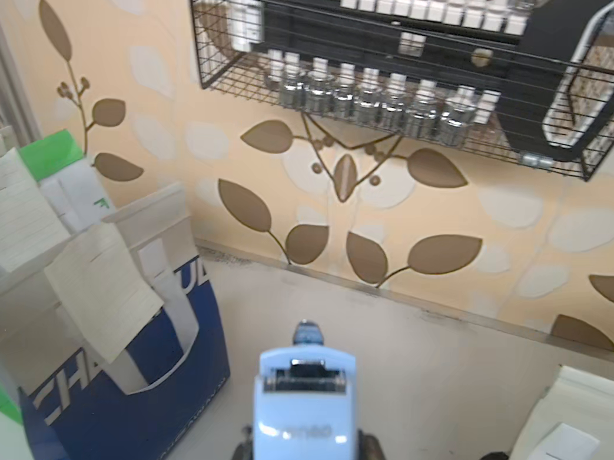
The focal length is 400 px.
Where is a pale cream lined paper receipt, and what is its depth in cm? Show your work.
Pixel: (110, 303)
Endpoints: (71, 241), (136, 334)
Apparent size = √((136 − 71)² + (334 − 241)²) = 113 px
Actual size ≈ 10.0 cm
Distance from the camera = focal length × actual size ÷ apparent size = 400 × 10.0 ÷ 113 = 35.4 cm
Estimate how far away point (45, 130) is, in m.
0.681
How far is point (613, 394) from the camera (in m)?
0.244
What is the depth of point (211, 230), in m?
0.703
